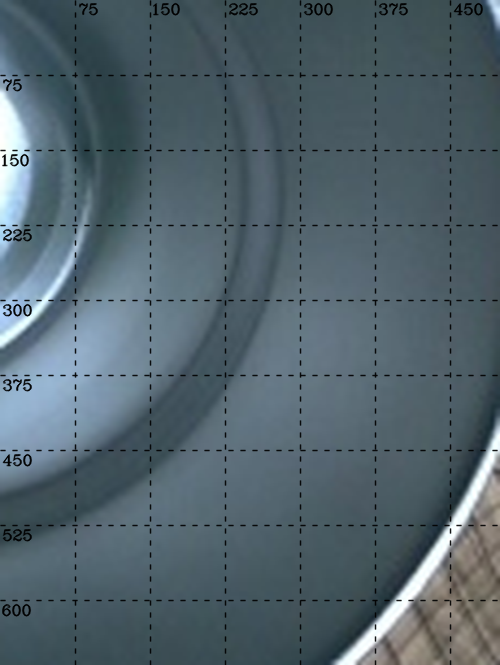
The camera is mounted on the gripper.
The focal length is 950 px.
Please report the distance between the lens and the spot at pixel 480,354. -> 8.5 cm
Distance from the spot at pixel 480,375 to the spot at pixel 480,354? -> 0.2 cm
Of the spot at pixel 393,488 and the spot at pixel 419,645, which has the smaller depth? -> The spot at pixel 393,488
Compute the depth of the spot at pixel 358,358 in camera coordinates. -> 9.2 cm
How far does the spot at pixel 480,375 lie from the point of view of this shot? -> 8.5 cm
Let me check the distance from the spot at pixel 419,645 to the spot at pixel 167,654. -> 21.7 cm
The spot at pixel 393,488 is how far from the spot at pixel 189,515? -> 2.0 cm
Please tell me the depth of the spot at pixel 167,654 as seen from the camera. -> 8.2 cm
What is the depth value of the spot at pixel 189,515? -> 9.3 cm
